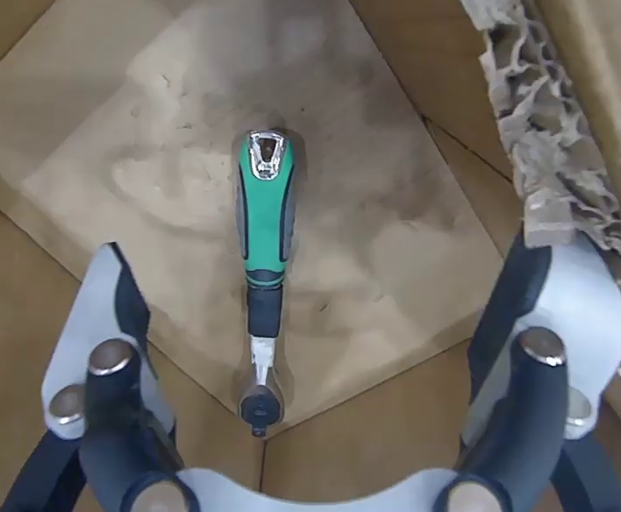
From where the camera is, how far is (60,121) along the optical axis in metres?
0.217

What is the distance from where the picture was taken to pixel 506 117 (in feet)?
0.226

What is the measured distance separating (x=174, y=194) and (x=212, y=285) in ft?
0.209

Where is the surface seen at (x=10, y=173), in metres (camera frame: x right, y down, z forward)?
(-0.164, -0.043, 0.230)

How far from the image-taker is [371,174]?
23.1 centimetres

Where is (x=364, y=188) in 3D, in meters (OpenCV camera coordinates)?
(0.027, -0.034, 0.235)

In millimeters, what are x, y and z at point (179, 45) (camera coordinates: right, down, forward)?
(-65, -99, 197)

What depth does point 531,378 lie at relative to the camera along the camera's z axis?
0.076 meters

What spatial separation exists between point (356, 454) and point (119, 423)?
9.20 inches

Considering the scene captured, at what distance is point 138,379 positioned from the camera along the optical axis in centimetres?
8.6

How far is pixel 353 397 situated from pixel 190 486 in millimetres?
266

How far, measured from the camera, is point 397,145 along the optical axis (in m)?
0.221

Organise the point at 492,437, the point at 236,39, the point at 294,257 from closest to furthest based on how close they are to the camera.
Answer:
the point at 492,437, the point at 236,39, the point at 294,257

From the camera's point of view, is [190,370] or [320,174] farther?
[190,370]

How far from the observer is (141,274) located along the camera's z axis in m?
0.267

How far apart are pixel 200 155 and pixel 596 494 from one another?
0.687 feet

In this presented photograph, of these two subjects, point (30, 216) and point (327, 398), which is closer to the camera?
point (30, 216)

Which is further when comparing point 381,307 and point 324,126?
point 381,307

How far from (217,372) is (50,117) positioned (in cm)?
19.0

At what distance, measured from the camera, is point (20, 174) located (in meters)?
0.231

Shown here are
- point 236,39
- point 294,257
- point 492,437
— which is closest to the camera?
point 492,437

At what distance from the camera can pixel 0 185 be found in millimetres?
233

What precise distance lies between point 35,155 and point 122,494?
0.216m
